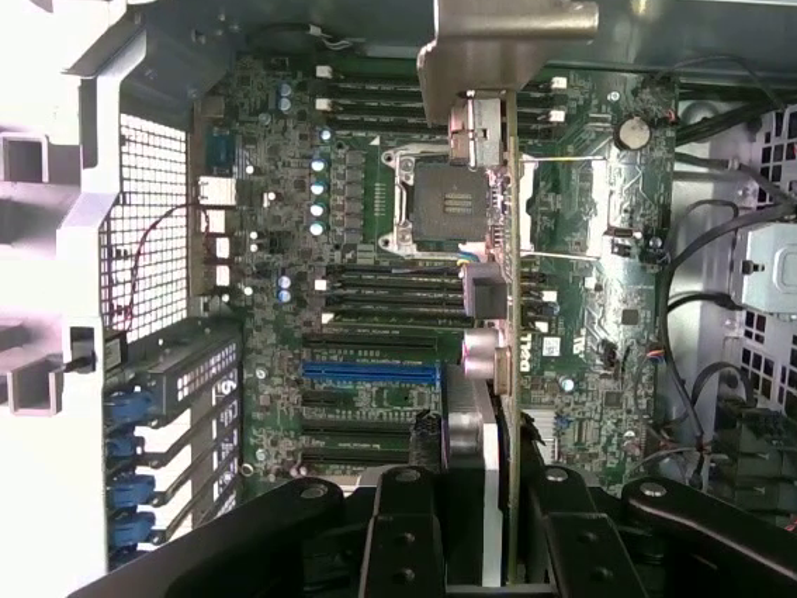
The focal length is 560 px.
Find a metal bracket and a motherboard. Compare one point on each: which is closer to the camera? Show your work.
Metal bracket: at (501, 20), depth ≈ 9.4 cm
Motherboard: at (352, 221), depth ≈ 36.3 cm
Compare the depths: 9.4 < 36.3
Closer to the camera: metal bracket
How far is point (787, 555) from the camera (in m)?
0.082
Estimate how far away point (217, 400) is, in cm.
33.7
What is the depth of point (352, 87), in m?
0.353
